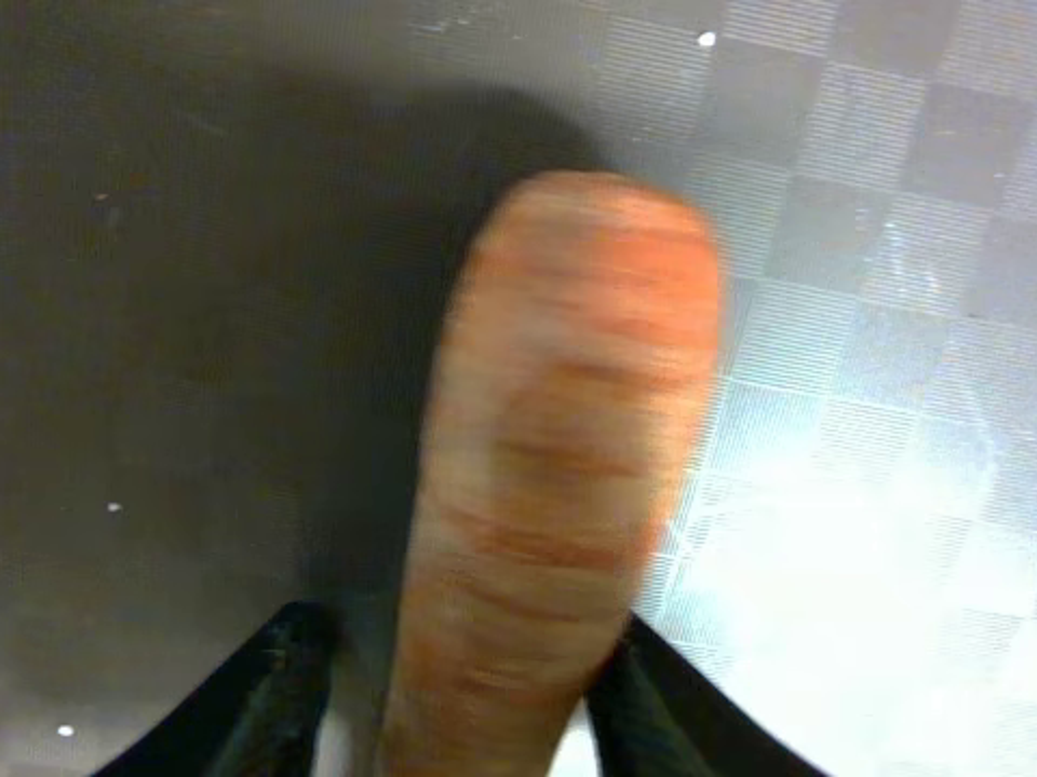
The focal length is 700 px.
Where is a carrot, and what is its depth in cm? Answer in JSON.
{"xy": [573, 378], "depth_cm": 6.3}
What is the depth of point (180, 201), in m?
0.081
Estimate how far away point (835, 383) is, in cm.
8.6
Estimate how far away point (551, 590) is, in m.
0.068
